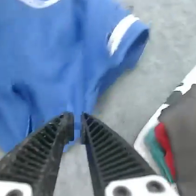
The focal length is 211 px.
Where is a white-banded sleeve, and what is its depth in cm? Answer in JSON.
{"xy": [124, 31], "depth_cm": 22.8}
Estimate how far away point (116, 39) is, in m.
0.230
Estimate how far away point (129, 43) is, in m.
0.224
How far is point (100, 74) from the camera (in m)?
0.235
